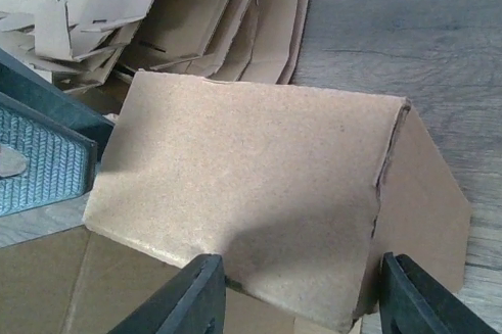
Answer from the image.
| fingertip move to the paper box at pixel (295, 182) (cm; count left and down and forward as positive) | (0.2, -2.2, 0.7) |
